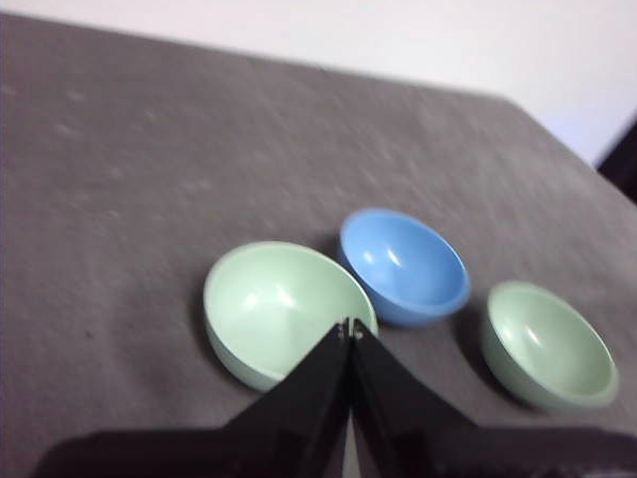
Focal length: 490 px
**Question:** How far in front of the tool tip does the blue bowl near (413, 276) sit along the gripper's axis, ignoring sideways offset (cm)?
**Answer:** Still 36.4 centimeters.

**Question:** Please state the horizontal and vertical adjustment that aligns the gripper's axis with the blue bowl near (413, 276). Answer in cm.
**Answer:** The alignment correction needed for the blue bowl near (413, 276) in the tool frame is 7.0 centimeters to the right and 15.3 centimeters down.

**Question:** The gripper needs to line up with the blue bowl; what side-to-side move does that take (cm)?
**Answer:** 7.0 centimeters to the right to line up with the blue bowl.

